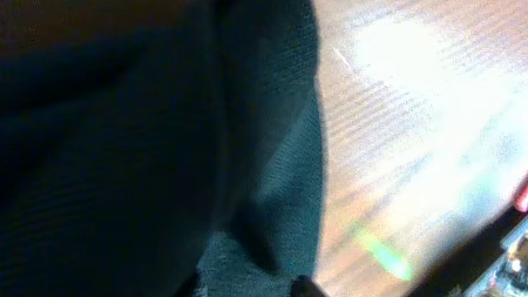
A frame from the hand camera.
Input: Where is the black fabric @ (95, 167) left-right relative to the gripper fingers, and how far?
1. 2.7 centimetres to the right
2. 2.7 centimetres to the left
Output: 2
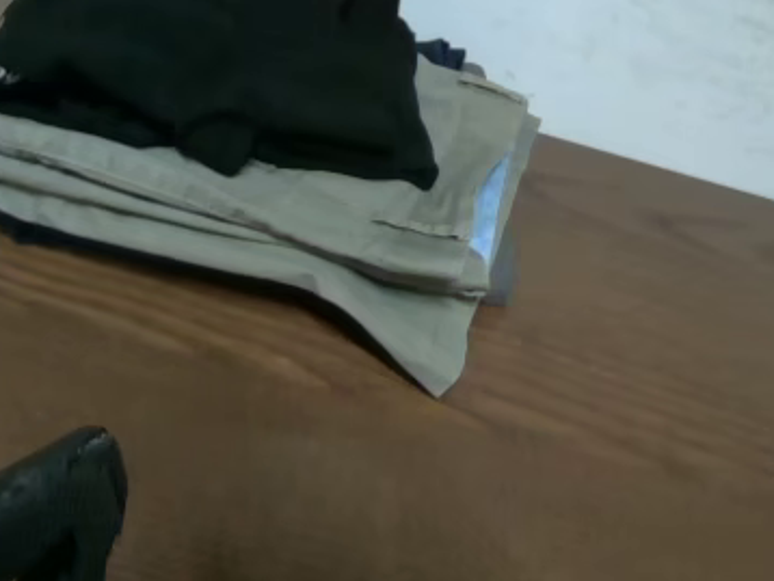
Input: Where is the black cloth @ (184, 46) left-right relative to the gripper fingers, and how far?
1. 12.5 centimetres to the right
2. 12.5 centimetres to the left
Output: 2
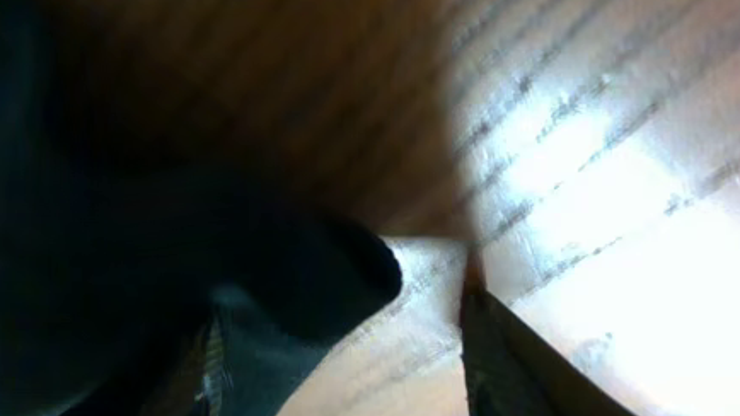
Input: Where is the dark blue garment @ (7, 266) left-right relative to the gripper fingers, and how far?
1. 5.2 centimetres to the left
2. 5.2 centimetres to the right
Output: 1
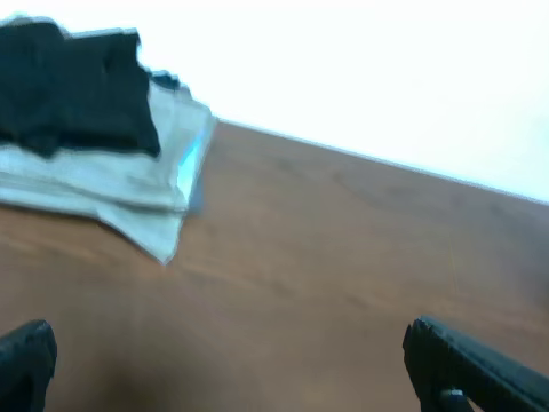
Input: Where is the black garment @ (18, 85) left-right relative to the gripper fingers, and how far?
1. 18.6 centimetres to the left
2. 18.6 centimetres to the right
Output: 1
